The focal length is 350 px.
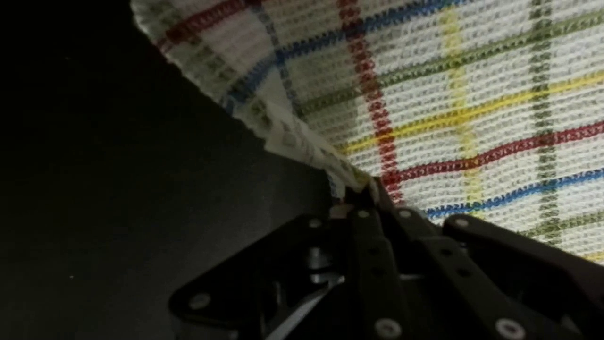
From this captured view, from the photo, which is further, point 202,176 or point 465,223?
point 202,176

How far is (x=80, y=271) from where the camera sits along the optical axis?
9.25 inches

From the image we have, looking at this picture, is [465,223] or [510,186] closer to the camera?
[465,223]

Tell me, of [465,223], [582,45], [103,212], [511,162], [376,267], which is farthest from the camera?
[103,212]

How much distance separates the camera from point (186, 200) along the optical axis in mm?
210

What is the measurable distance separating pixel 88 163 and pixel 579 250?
292mm

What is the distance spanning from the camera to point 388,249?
0.328 feet

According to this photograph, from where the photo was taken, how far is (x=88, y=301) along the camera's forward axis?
245 mm

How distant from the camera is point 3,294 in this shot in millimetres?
247

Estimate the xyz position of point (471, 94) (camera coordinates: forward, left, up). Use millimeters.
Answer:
(175, -84, 39)

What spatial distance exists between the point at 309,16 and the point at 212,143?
86 mm

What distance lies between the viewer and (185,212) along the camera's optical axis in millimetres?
214

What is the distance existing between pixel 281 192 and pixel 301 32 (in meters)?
0.089

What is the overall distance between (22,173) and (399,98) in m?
0.222

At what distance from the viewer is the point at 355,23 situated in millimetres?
162

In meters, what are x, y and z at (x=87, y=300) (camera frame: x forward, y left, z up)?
(0.245, 0.153, -0.091)

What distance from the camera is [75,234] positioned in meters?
0.224

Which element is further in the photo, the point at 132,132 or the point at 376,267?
the point at 132,132

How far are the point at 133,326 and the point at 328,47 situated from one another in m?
0.235

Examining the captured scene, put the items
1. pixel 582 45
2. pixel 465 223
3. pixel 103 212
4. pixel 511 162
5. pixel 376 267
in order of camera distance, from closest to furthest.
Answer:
pixel 376 267
pixel 465 223
pixel 582 45
pixel 511 162
pixel 103 212

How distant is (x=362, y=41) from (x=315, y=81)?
0.097 feet

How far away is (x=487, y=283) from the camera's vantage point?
0.084 meters

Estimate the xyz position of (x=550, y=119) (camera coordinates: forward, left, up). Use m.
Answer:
(0.176, -0.125, 0.026)
